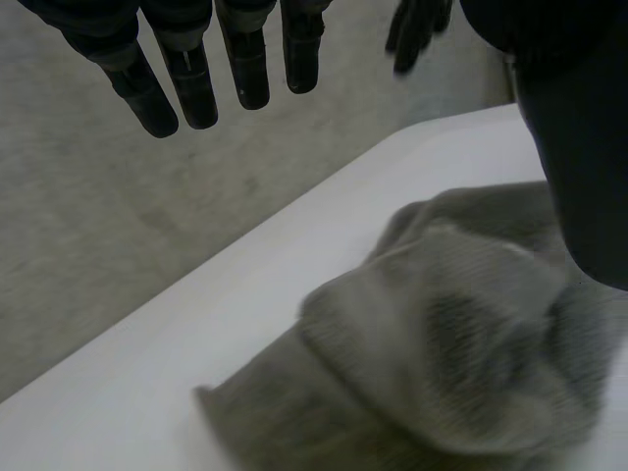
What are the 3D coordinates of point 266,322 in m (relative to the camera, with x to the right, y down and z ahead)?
(-0.050, 0.086, 0.398)

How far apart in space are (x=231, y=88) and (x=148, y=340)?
0.45 m

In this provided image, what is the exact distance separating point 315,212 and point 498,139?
0.30 meters

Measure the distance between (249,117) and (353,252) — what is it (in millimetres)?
387

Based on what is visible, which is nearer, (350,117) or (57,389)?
(57,389)

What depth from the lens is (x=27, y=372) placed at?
52.5 cm

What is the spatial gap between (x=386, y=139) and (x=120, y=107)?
56.8 centimetres

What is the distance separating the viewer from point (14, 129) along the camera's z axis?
501 mm

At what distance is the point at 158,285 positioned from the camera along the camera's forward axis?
0.62 m

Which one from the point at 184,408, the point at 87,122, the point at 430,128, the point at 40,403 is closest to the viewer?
the point at 184,408

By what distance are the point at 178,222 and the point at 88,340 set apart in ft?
0.73

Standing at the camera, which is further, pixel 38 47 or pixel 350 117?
pixel 350 117

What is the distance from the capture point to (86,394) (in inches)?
16.82

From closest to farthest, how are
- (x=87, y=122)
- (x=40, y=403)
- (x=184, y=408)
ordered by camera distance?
(x=184, y=408) → (x=40, y=403) → (x=87, y=122)

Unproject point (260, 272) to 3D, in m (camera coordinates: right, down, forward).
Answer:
(-0.073, 0.045, 0.521)

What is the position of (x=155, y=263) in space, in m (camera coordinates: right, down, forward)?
(-0.257, 0.040, 0.620)

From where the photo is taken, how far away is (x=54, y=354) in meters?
0.54

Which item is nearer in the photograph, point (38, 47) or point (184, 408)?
point (184, 408)

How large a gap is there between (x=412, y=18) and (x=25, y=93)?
54.2 cm

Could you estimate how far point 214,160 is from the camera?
2.200ft

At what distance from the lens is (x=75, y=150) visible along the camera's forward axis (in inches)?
21.40

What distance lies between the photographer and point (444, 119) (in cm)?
83.4

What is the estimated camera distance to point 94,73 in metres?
0.55
